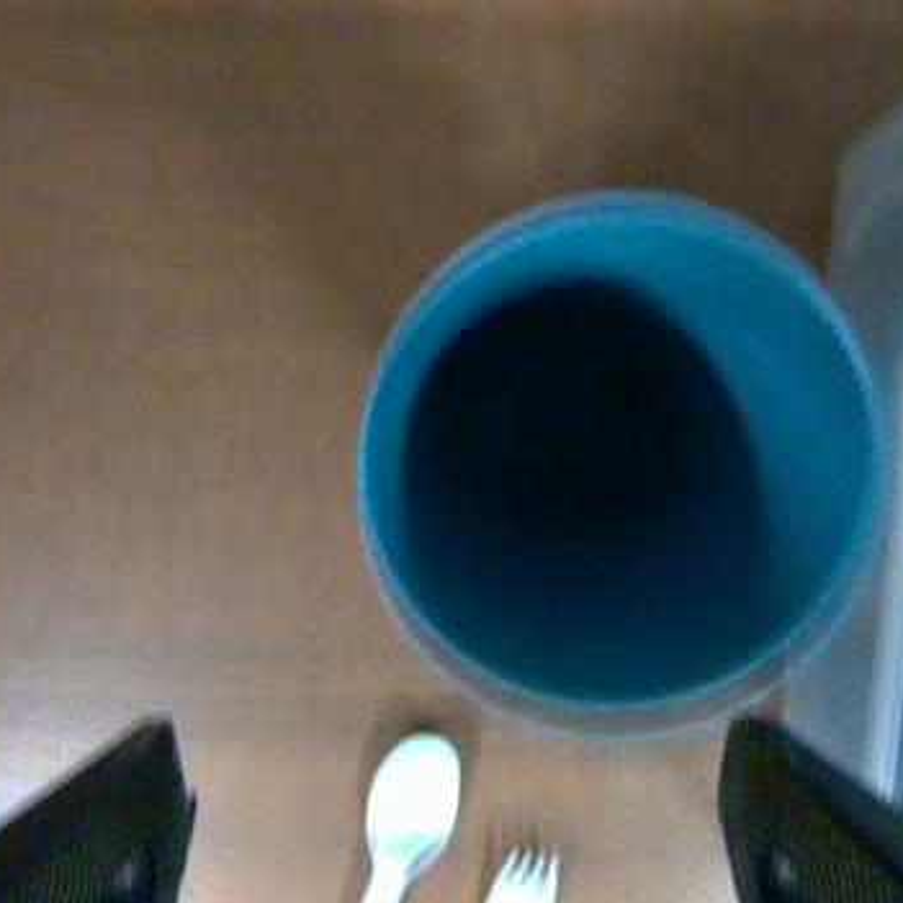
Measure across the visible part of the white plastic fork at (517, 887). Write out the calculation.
True size ≈ 2.6 cm
Opposite edges: (492, 887), (556, 887)
Size in the image = 556 - 492 = 64 px
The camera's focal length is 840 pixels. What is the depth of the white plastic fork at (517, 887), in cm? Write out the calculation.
Distance = focal length × true size / size in the image = 840 × 2.6 / 64 = 34.1 cm
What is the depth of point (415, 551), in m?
0.17
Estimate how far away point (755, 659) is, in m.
0.15
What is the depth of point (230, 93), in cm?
29.8
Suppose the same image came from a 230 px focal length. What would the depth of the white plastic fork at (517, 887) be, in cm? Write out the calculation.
Distance = focal length × true size / size in the image = 230 × 2.6 / 64 = 9.3 cm
